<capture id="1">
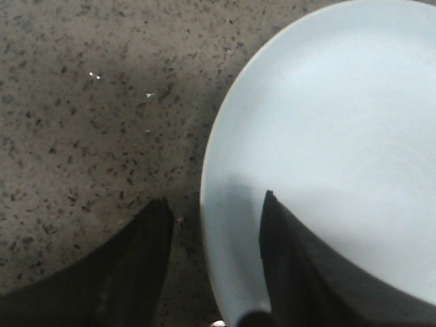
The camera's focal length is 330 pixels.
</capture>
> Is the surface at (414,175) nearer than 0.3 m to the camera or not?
Yes.
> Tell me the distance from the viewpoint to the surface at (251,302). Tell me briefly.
Roughly 0.133 m from the viewpoint.
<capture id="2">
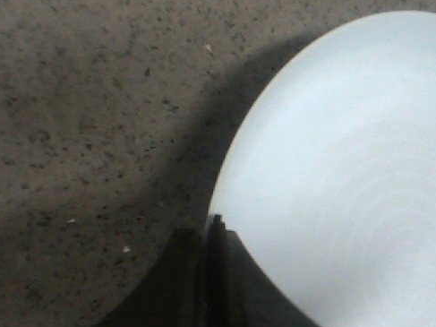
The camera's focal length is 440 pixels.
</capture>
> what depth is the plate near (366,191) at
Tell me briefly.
0.179 m or so.
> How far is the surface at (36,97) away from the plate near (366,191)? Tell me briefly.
Roughly 0.132 m in a straight line.
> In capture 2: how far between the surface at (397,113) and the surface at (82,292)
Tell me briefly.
Approximately 0.143 m.
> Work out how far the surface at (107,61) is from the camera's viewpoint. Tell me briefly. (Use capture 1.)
Its depth is about 0.144 m.
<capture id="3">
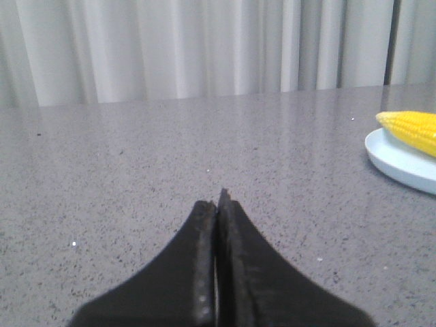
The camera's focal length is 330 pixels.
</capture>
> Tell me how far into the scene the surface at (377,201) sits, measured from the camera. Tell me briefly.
Roughly 0.308 m from the viewpoint.
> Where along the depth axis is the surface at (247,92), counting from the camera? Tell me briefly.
Estimated at 0.768 m.
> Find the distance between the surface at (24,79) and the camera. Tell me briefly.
About 0.715 m from the camera.
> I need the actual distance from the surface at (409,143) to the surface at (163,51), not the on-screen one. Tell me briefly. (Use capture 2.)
Straight line: 0.110 m.
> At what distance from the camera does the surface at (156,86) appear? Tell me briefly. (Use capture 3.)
Close to 0.745 m.
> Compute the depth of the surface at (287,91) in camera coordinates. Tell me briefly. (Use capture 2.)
About 0.163 m from the camera.
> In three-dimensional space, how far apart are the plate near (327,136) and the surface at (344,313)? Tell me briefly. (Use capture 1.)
The distance is about 0.103 m.
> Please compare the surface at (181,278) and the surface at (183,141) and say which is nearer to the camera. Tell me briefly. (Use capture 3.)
Pretty sure it's the surface at (181,278).
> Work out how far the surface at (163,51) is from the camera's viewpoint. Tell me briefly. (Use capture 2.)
Approximately 0.175 m.
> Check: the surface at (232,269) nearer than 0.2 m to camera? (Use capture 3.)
Yes.
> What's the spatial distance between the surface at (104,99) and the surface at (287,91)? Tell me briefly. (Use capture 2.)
The distance is about 0.069 m.
